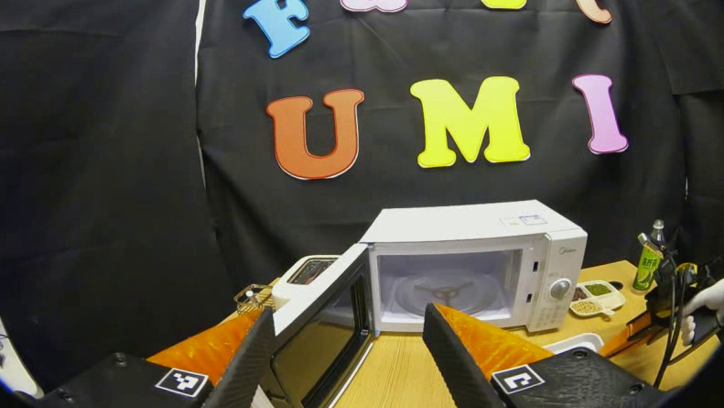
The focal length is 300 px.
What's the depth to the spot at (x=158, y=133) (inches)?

27.4 inches

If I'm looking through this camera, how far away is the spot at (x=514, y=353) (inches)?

3.4 inches

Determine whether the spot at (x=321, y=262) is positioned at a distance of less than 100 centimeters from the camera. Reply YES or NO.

YES

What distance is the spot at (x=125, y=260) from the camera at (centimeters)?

61.9 centimeters

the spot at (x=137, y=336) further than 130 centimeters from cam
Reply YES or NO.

NO

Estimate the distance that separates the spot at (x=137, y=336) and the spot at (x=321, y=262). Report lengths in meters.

0.690 meters

